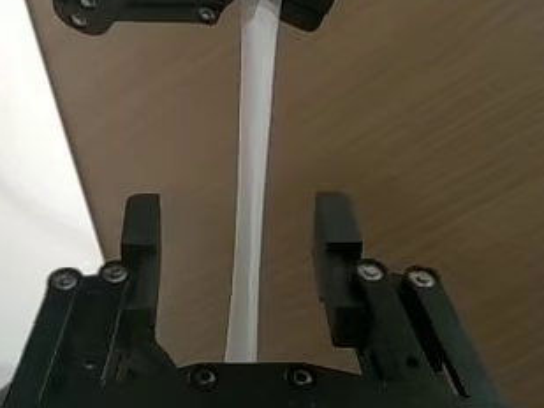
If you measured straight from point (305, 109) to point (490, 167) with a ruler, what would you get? Somewhere around 137 mm.
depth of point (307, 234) It's about 491 mm away.
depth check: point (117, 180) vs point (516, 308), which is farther Point (117, 180), by depth.
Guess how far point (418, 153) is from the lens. Around 470 mm.
